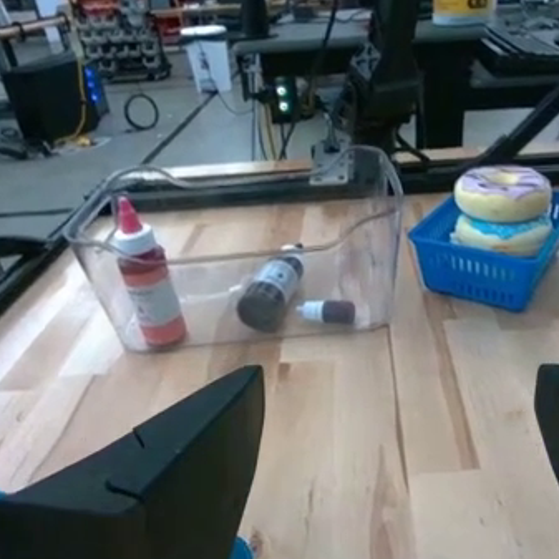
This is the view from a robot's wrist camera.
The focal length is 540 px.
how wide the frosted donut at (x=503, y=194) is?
Roughly 77 mm.
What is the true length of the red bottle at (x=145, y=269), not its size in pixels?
Roughly 120 mm.
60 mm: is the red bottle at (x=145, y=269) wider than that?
No.
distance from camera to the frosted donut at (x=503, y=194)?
Roughly 440 mm.
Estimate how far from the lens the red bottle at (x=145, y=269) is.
Roughly 396 mm.
